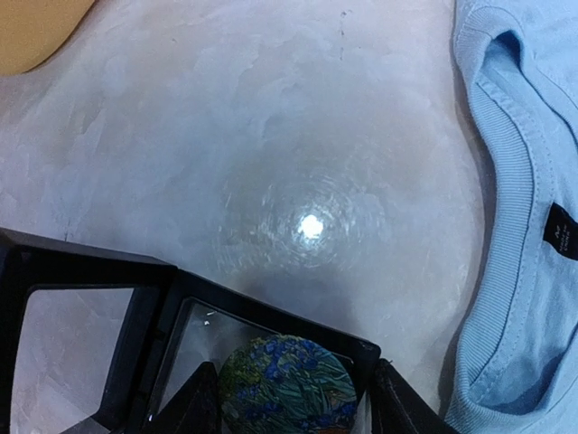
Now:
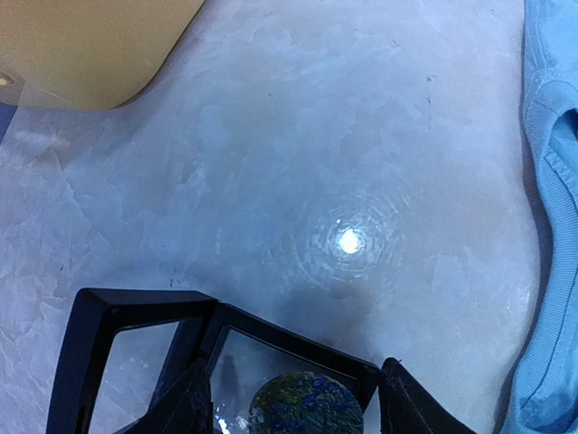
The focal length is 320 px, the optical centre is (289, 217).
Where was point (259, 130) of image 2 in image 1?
[158, 73]
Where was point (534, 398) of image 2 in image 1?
[488, 368]
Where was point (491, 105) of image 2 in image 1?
[416, 37]
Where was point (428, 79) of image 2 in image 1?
[343, 13]
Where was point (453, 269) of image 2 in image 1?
[370, 209]
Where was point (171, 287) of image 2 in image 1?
[69, 240]
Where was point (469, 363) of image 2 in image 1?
[398, 324]
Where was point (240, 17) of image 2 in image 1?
out of view
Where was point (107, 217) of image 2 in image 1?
[16, 176]
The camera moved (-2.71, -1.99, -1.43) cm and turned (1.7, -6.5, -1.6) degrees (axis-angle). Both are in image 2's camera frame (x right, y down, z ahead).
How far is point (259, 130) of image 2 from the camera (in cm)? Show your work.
In image 1: (158, 73)
Lens distortion: too large to triangulate
Depth by eye ≈ 14.2 cm
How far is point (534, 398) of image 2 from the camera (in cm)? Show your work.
In image 1: (488, 368)
Lens distortion: too large to triangulate
Depth by eye ≈ 9.3 cm
